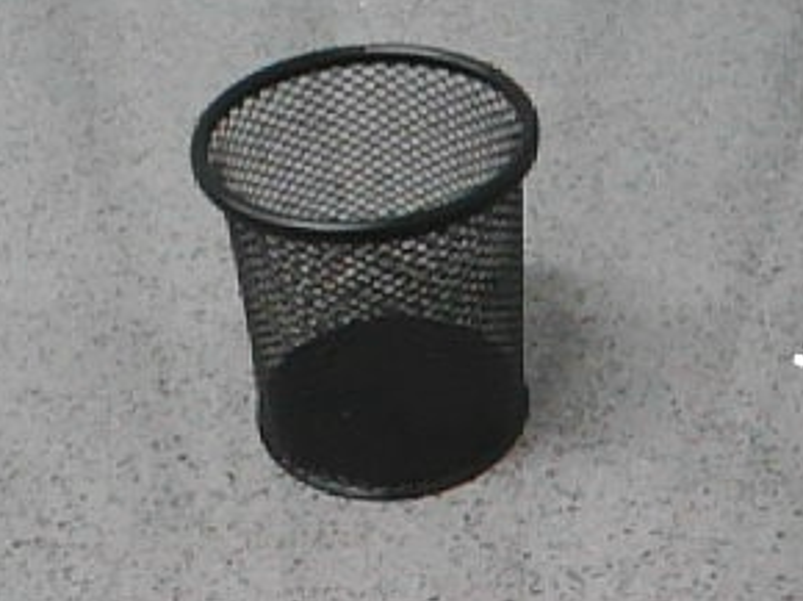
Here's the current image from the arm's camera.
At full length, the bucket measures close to 12 cm.
